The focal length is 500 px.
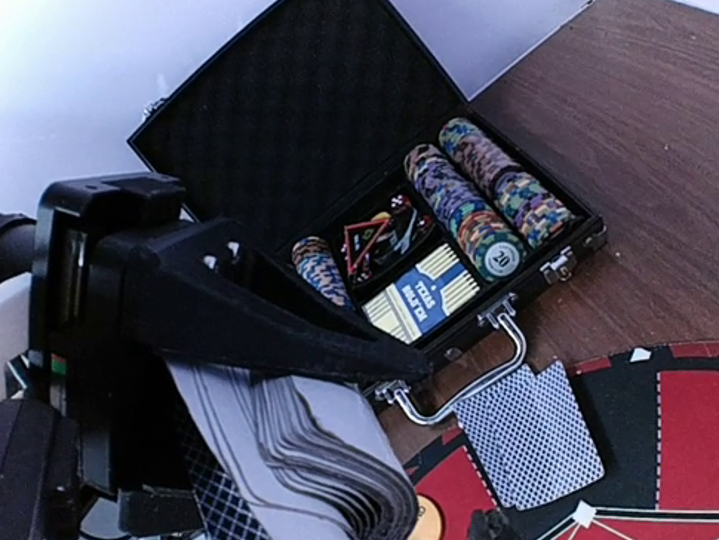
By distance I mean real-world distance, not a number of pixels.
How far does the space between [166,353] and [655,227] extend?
13.60 inches

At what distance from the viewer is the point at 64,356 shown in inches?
4.20

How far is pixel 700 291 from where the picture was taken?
0.28m

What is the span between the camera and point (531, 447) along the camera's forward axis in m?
0.30

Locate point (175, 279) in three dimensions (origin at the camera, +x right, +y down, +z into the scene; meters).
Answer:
(-0.040, 0.002, 0.104)

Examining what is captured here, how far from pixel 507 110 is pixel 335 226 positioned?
0.708 ft

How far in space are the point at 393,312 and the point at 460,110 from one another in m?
0.22

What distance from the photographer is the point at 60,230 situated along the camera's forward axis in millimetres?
103

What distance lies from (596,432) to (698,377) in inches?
2.91

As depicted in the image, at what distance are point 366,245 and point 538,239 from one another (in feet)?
0.55

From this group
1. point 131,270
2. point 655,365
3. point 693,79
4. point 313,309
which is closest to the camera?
point 131,270

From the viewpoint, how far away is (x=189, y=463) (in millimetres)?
116

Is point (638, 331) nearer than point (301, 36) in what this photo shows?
Yes

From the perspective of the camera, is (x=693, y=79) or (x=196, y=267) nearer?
(x=196, y=267)

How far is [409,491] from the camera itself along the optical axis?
9.9 cm

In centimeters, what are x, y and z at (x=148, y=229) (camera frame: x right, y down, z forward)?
(-5.5, -1.0, 12.4)

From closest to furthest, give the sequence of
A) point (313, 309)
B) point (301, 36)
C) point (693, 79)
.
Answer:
1. point (313, 309)
2. point (693, 79)
3. point (301, 36)

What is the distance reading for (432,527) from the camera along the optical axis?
1.012 feet

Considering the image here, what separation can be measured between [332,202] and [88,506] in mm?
419

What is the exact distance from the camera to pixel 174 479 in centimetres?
12.1

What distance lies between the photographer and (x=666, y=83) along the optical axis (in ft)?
1.25

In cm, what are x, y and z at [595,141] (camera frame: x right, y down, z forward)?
(20.8, -11.4, 40.3)

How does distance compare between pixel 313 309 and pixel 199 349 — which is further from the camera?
pixel 313 309
